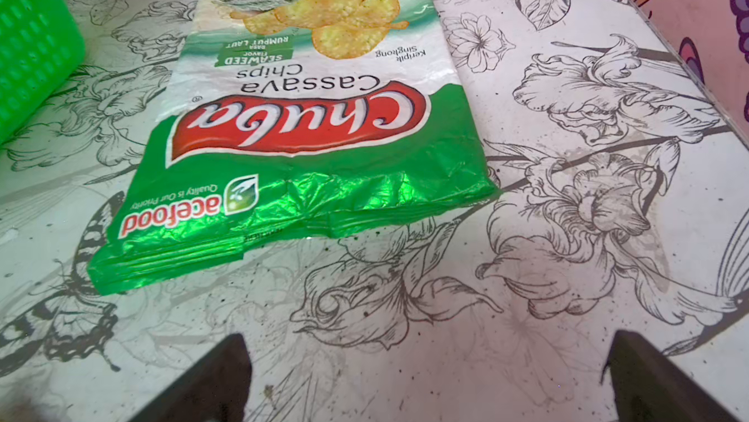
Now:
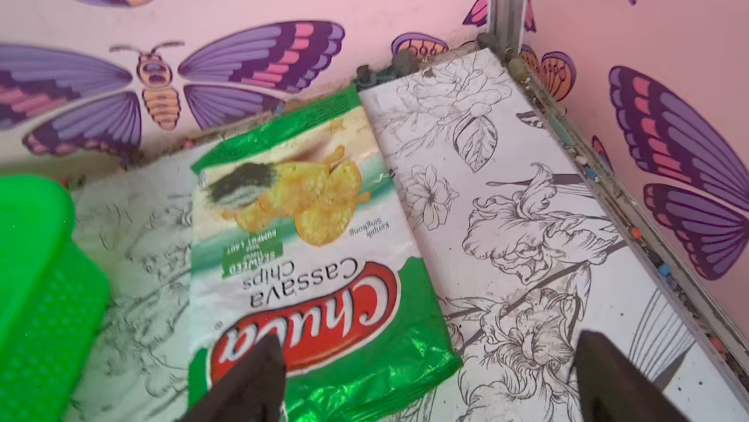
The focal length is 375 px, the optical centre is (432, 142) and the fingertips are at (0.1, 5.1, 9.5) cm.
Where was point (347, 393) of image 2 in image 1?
[342, 188]
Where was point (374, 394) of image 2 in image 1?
[376, 202]
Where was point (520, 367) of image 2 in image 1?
[574, 228]
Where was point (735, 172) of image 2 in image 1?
out of view
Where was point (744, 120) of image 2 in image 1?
out of view
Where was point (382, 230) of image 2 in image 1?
[416, 57]
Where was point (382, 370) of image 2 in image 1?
[393, 174]
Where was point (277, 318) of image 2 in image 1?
[269, 104]
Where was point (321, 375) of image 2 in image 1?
[313, 162]
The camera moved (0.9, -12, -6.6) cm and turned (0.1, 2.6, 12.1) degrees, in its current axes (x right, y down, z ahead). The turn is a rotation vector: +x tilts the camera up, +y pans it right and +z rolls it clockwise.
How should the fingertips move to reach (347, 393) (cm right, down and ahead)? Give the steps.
Same point in image 1: (342, 188)
Lens distortion: small, but non-square pixels can throw off triangulation
Estimated depth ≈ 24.4 cm
Right of the camera ≈ -5.5 cm
Down from the camera ≈ 15.2 cm
From the fingertips = (right, down, depth) - fingertips = (-5.5, 15.2, 24.4) - (0.1, 5.1, 9.5) = (-5.6, 10.1, 14.9) cm
Between the fingers? no
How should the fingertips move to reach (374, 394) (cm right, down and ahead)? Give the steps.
Same point in image 1: (376, 202)
Lens distortion: small, but non-square pixels can throw off triangulation
Estimated depth ≈ 24.6 cm
Right of the camera ≈ -3.8 cm
Down from the camera ≈ 15.4 cm
From the fingertips = (right, down, depth) - fingertips = (-3.8, 15.4, 24.6) - (0.1, 5.1, 9.5) = (-3.9, 10.3, 15.1) cm
Between the fingers? no
